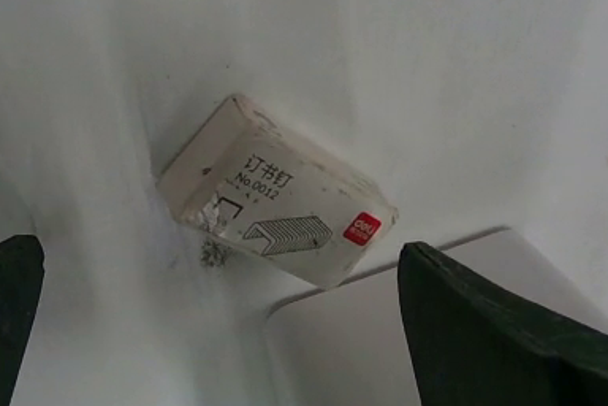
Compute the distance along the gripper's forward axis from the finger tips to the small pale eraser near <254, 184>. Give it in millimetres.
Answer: About 8 millimeters, forward only.
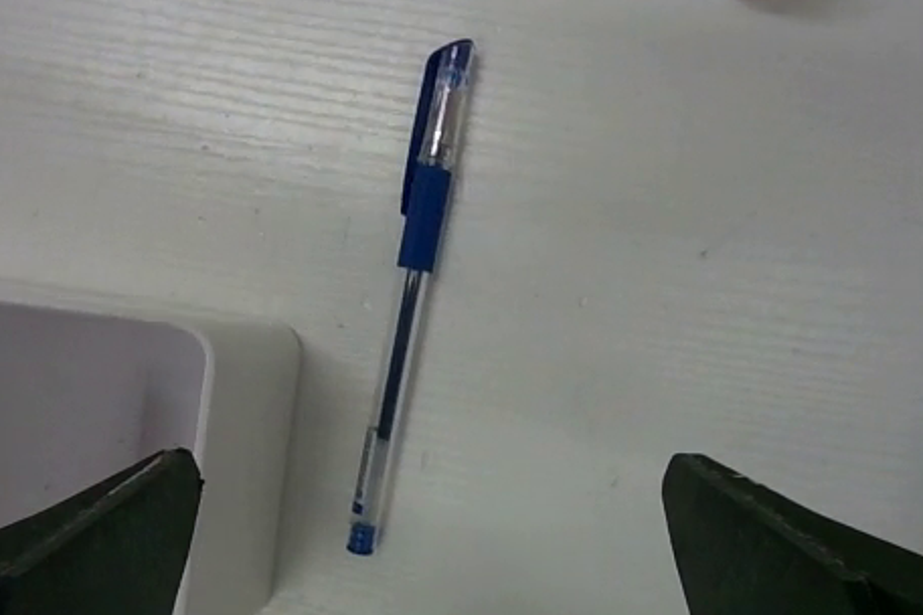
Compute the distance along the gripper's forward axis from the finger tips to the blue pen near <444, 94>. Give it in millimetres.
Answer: About 120 millimeters, forward only.
